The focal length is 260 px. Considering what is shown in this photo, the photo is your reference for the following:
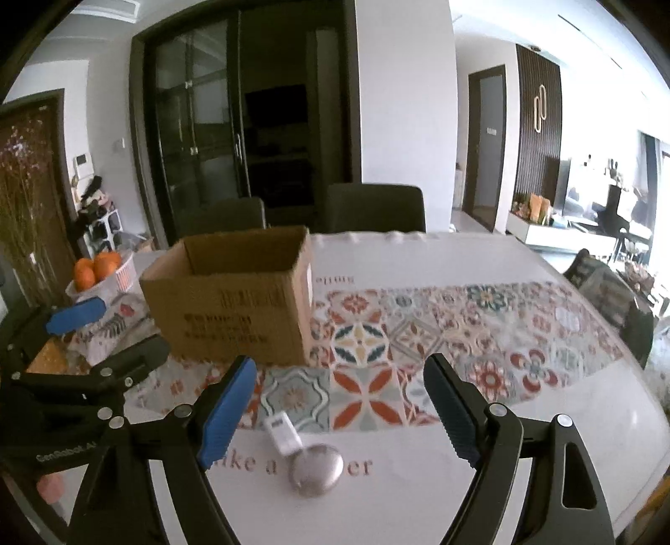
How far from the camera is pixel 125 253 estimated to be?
60.4cm

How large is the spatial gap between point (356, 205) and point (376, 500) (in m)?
0.863

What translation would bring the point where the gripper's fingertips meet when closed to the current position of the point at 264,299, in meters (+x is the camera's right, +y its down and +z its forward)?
(-0.085, -0.024, 0.157)

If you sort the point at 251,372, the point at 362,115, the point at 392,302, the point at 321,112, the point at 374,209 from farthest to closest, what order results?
1. the point at 321,112
2. the point at 362,115
3. the point at 374,209
4. the point at 392,302
5. the point at 251,372

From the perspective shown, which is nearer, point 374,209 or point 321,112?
point 374,209

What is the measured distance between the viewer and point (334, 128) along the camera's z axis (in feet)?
4.702

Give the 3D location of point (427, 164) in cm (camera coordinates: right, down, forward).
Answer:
(53.7, -74.7, 137.0)

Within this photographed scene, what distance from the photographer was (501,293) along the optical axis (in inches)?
18.59

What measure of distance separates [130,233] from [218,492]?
1979mm

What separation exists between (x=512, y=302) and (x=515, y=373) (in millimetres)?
197

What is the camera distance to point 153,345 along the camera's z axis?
110mm

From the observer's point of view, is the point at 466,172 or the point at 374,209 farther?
the point at 466,172

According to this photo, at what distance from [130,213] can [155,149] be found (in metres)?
0.527

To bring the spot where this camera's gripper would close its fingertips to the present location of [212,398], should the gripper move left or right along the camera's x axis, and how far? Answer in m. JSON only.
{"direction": "left", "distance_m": 0.046}

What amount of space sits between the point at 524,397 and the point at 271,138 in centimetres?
177.7

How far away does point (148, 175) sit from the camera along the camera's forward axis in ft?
4.432

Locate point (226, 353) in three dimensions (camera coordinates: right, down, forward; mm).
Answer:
(-164, 95, 344)

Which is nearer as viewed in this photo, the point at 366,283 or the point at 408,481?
the point at 408,481

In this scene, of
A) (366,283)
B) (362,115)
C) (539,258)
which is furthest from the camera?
(362,115)

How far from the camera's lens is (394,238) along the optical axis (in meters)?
0.711

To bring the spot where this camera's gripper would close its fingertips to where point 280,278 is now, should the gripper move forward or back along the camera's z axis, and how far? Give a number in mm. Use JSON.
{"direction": "forward", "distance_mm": 141}

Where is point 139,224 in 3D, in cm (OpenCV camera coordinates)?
(-152.5, -49.4, 149.7)

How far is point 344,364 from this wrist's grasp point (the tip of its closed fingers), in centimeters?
23.6

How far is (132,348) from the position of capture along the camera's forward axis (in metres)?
0.097

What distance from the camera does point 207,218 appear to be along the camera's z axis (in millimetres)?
785

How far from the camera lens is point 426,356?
0.356 metres

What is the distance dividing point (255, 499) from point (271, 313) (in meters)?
0.219
